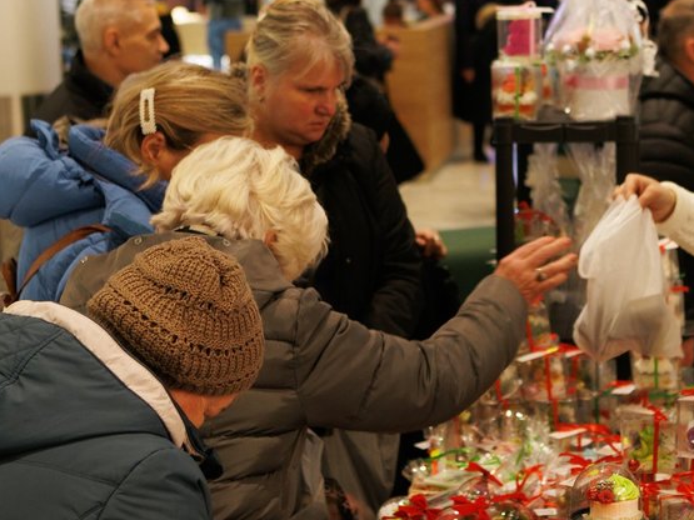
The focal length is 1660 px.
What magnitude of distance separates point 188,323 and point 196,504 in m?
0.22

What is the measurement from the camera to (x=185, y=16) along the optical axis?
15165 millimetres

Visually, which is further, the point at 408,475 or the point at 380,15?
the point at 380,15

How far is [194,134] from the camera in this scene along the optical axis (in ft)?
10.5

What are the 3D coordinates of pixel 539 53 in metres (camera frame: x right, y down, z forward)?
(0.47, -0.50, 4.01)

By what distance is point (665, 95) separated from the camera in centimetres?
483

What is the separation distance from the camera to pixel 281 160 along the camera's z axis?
285cm

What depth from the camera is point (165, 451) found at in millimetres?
1976

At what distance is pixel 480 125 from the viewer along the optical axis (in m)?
13.2

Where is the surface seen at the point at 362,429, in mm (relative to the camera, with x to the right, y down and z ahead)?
(26, 289, 2832)

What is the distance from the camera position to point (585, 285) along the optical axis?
12.9 ft

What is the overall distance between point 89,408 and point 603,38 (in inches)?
86.2

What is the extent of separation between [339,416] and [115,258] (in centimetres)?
45

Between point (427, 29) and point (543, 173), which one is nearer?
point (543, 173)

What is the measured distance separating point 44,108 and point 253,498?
8.81 feet

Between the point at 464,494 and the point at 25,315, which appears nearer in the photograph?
the point at 25,315

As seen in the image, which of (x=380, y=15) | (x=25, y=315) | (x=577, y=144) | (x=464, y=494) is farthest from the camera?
(x=380, y=15)

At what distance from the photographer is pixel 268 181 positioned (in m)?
2.82

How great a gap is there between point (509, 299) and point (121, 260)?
800 mm

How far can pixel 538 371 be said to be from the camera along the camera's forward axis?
3799mm

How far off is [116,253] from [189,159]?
0.23 m

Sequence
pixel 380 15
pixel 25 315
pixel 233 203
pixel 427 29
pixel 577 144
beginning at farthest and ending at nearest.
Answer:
1. pixel 380 15
2. pixel 427 29
3. pixel 577 144
4. pixel 233 203
5. pixel 25 315

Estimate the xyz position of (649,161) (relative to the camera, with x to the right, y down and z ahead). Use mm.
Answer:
(868, -283, 4731)
